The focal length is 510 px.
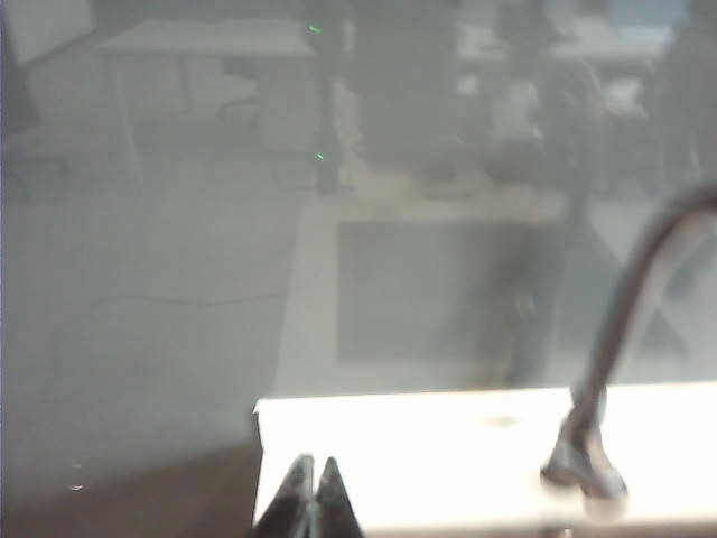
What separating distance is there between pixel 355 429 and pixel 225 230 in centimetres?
29.2

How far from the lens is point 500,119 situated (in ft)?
1.31

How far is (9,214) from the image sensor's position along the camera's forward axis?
42.6cm

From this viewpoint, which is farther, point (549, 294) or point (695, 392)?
point (695, 392)

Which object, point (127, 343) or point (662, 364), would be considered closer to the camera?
point (127, 343)

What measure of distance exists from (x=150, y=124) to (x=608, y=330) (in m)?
0.41

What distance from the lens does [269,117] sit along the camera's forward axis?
1.275ft

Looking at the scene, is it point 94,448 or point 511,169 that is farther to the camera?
point 94,448

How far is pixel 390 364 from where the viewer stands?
55.9 centimetres

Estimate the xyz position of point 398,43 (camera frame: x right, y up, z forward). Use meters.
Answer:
(0.021, 0.161, 0.362)

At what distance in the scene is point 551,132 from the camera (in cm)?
41.0

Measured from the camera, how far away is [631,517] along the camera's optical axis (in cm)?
52.4

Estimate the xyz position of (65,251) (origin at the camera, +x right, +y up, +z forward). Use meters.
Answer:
(-0.267, 0.017, 0.451)

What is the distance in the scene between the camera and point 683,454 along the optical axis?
59.0 cm

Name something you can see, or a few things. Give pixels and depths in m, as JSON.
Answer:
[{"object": "faucet", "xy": [611, 359], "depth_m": 0.443}]

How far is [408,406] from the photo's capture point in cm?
58.6

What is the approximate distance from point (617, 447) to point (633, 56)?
43.9 centimetres
